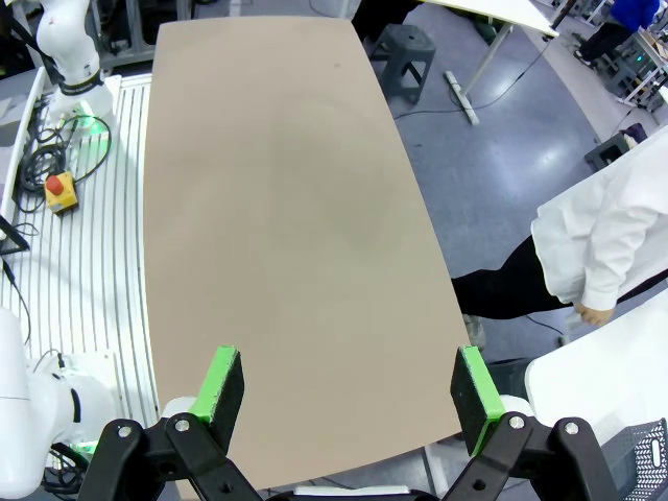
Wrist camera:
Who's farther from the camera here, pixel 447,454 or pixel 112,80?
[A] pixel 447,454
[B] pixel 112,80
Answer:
A
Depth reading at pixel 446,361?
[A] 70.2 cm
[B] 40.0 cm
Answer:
A
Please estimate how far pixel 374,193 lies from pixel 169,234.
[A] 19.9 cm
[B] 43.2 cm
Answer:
B
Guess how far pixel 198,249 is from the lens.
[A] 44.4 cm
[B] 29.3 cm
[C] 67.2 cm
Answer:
C
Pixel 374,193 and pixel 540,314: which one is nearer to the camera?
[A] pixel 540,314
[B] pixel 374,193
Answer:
B
